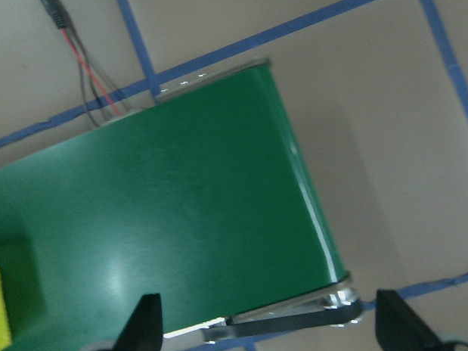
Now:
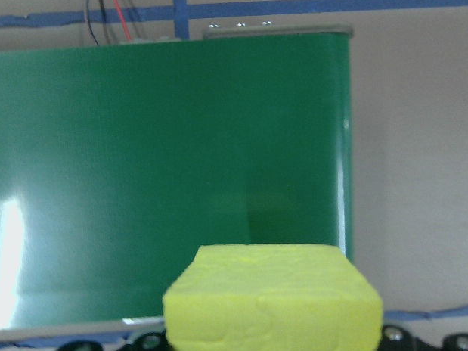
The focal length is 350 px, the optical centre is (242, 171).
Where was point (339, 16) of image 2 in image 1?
[277, 41]
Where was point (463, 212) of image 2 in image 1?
[449, 175]
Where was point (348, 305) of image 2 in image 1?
moved
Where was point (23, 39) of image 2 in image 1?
[49, 138]
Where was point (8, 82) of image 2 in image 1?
[35, 174]
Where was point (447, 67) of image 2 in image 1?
[388, 51]
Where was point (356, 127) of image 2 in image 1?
[321, 128]
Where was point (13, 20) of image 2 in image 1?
[39, 126]
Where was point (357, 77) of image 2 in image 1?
[308, 86]
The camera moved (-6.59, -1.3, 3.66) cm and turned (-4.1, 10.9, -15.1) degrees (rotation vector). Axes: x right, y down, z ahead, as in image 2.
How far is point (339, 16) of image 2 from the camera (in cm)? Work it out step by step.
In image 1: (277, 41)
Lens distortion: small
With the camera's turn undone = (277, 41) rotated by (4.1, -10.9, 15.1) degrees = (248, 19)
Disparity in x = 248 - 339 = -91 px
Pixels from centre = 248 - 242 = 6 px
Depth = (focal length · move right - pixels from centre · move ahead) / disparity = (350 · (-6.59) - 6 · 3.66) / (-91) = (-2306.5 - 21.96) / (-91) = -2328.46 / (-91) = 25.6 cm
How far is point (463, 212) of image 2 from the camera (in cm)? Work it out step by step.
In image 1: (449, 175)
Lens distortion: small
With the camera's turn undone = (449, 175) rotated by (4.1, -10.9, 15.1) degrees = (363, 192)
Disparity in x = 363 - 463 = -100 px
Pixels from centre = 363 - 242 = 121 px
Depth = (focal length · move right - pixels from centre · move ahead) / disparity = (350 · (-6.59) - 121 · 3.66) / (-100) = (-2306.5 - 442.86) / (-100) = -2749.36 / (-100) = 27.5 cm
